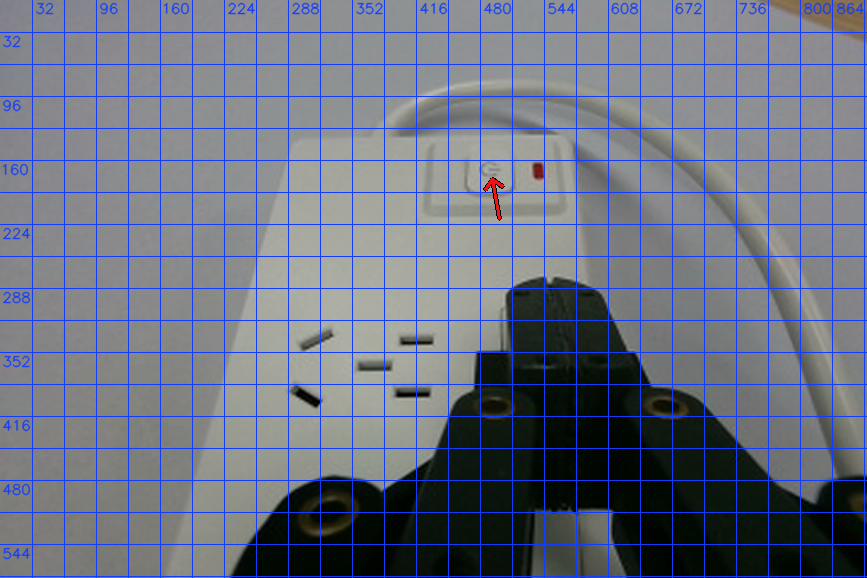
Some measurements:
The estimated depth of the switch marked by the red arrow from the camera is 6 in.
